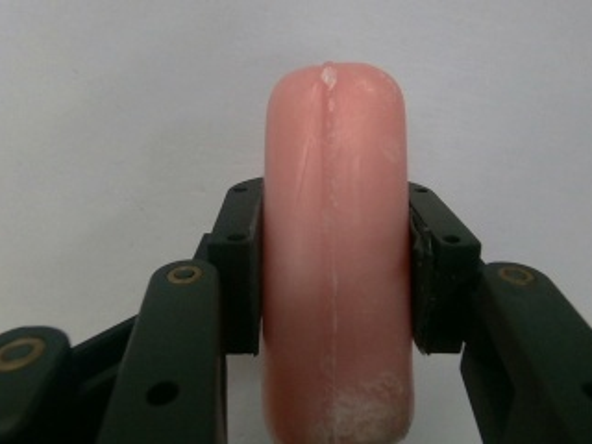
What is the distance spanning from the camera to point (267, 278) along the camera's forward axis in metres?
0.087

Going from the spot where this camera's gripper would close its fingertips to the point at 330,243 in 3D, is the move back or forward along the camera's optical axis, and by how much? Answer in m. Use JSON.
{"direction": "back", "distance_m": 0.027}

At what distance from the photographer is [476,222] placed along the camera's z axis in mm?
135

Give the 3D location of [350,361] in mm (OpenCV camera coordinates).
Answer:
(11, 28, 79)

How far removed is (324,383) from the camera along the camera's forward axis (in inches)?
3.12

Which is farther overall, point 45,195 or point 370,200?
point 45,195

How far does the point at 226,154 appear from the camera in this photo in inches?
5.18

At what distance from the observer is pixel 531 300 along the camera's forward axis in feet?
0.223

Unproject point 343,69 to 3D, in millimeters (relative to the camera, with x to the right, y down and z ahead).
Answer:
(10, -32, 84)

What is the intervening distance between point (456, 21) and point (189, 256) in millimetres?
124

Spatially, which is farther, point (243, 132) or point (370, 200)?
point (243, 132)

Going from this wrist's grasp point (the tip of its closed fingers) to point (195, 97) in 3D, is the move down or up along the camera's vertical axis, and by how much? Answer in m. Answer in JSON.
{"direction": "up", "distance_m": 0.037}

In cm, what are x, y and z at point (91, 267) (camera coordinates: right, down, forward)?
(-6.3, 1.4, 12.4)

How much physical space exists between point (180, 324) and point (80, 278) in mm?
76

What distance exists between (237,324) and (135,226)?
2.41 inches

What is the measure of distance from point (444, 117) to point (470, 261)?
0.078m

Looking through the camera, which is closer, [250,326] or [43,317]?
[250,326]

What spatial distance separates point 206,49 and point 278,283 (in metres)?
0.092

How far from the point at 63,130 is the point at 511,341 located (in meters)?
0.136

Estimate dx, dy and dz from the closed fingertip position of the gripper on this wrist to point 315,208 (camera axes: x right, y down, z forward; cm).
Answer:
(-0.2, 0.2, -2.6)

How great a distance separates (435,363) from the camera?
12.8 centimetres

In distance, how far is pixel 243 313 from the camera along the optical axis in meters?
0.082

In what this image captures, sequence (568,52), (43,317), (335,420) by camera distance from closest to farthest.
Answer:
(335,420) < (43,317) < (568,52)

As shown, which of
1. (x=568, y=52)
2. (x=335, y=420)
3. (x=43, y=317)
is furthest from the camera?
(x=568, y=52)

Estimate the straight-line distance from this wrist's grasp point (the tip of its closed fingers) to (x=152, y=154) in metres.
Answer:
0.060

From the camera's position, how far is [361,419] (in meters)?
0.078

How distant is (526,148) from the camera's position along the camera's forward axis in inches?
5.48
